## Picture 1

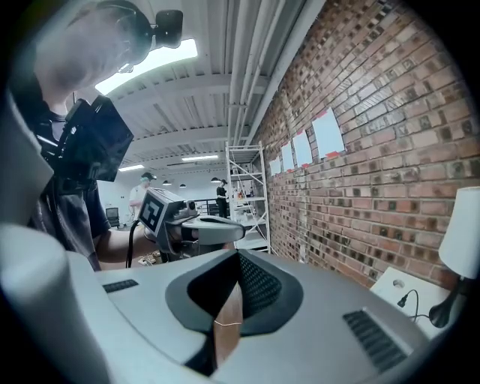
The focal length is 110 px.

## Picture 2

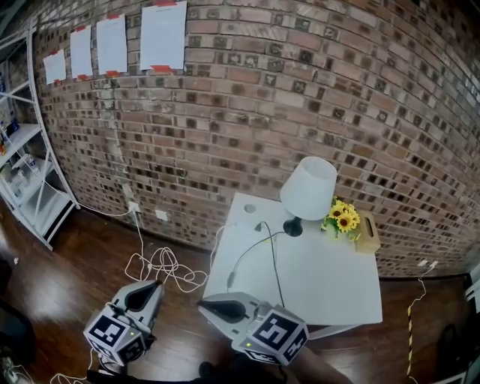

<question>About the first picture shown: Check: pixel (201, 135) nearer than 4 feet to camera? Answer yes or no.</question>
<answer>No</answer>
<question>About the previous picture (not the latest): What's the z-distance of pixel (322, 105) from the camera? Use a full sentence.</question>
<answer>Pixel (322, 105) appears at a camera distance of 1.8 feet.</answer>
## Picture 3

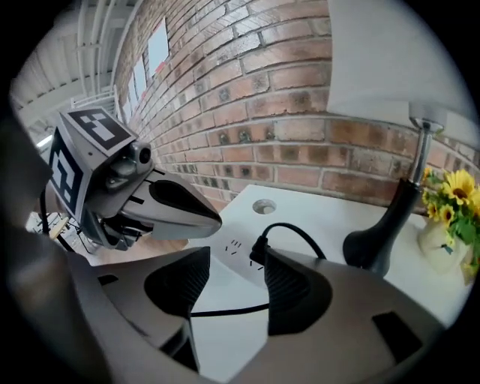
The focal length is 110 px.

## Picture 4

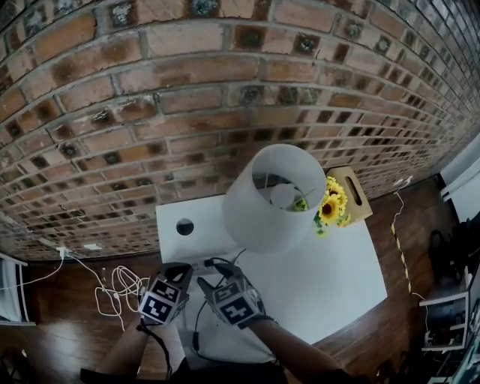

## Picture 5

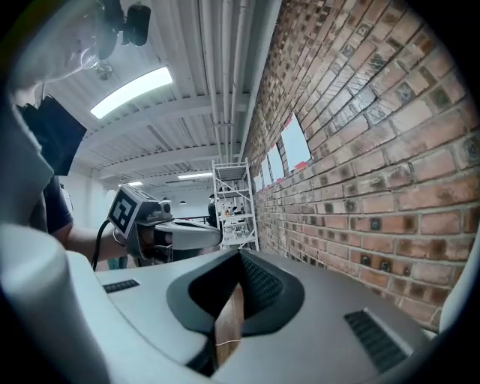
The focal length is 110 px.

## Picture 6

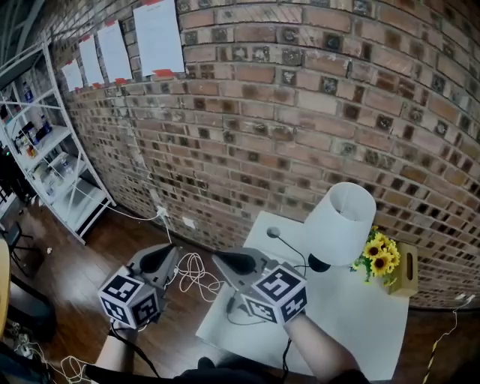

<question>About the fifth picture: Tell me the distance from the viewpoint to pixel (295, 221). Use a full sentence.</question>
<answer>The range from the camera to pixel (295, 221) is 2.2 feet.</answer>
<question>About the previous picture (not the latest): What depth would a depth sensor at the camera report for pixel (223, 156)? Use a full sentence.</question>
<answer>Seen from the camera, pixel (223, 156) lies at a depth of 9.8 feet.</answer>
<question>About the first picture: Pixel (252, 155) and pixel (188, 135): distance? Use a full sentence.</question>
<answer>Measured point to point, pixel (252, 155) and pixel (188, 135) are 6.2 feet apart.</answer>
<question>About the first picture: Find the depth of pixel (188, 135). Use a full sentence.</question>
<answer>Measured from the camera, pixel (188, 135) is 8.9 feet away.</answer>
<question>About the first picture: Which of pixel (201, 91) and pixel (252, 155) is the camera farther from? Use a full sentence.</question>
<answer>Comparing pixel (201, 91) with pixel (252, 155), the object at greater depth is pixel (252, 155).</answer>
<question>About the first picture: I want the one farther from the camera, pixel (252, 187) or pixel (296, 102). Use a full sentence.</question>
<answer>Seen from the camera, of pixel (252, 187) and pixel (296, 102) the further one is pixel (252, 187).</answer>
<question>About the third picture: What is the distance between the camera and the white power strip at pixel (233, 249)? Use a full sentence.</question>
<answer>The distance between the camera and the white power strip at pixel (233, 249) comes out to 0.5 feet.</answer>
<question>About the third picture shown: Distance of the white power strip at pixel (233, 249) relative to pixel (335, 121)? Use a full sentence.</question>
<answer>The white power strip at pixel (233, 249) lies at a distance from pixel (335, 121) of about 1.0 feet.</answer>
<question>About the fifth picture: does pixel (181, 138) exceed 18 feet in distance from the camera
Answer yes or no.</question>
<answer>No</answer>
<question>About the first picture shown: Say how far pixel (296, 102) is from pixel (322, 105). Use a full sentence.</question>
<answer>The distance of pixel (296, 102) from pixel (322, 105) is about 1.1 feet.</answer>
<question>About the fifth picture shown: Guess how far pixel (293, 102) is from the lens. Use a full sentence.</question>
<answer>The camera is separated from pixel (293, 102) by 1.7 feet.</answer>
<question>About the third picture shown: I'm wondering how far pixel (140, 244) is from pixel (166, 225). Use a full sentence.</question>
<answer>The vector from pixel (166, 225) to pixel (140, 244) has a length of 5.7 feet.</answer>
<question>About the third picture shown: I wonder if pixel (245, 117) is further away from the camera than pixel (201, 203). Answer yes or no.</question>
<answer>Yes</answer>
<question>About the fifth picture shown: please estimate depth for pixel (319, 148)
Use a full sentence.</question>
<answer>The depth of pixel (319, 148) is 1.4 feet.</answer>
